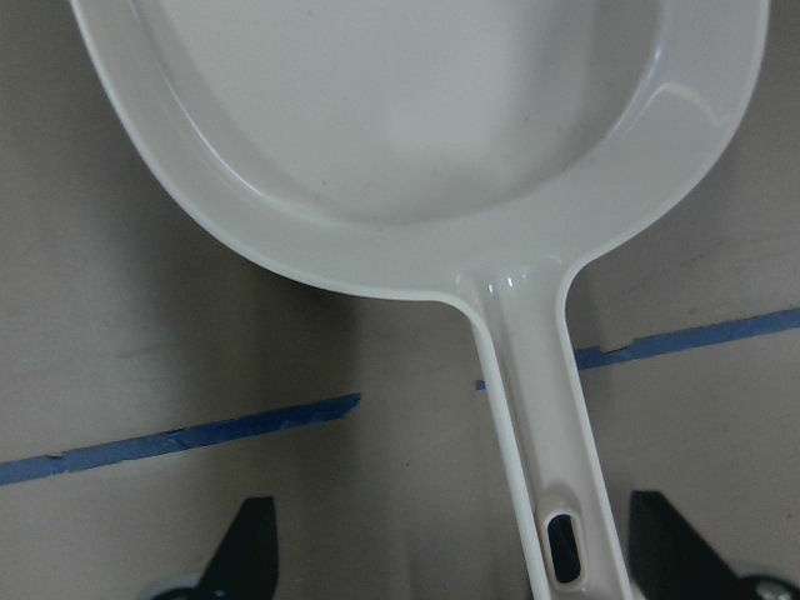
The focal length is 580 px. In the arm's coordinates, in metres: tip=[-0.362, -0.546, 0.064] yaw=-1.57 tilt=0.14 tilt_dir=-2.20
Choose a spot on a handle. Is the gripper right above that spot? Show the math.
Handle: at (570, 543)
Going straight down, the gripper lands at: (414, 408)
Gap right in the image ≈ 0.037 m
Gap up in the image ≈ -0.015 m
Image right, in the arm's axes = (cos(yaw), sin(yaw)) = (cos(-1.57), sin(-1.57)) = (0.001, -1.000)
Image up, in the arm's axes = (-sin(yaw), cos(yaw)) = (1.000, 0.001)
Move = gap right * image right + gap up * image up = 0.037 * (0.001, -1.000) + (-0.015) * (1.000, 0.001) = (-0.015, -0.037) m
Goal = tip + move = (-0.362, -0.546) + (-0.015, -0.037) = (-0.377, -0.583) m
Length of the move = sqrt((-0.015)^2 + (-0.037)^2) = 0.040 m
Lined up (within 0.02 m)? 0.040 >= 0.02, so no
